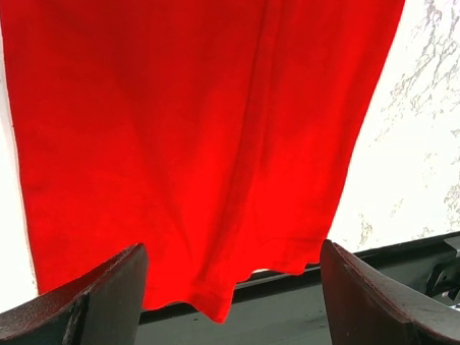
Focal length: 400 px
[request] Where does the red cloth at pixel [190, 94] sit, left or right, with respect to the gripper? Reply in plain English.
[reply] Left, that's it.
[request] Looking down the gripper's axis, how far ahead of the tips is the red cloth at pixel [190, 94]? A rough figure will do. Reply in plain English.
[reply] About 0.10 m.
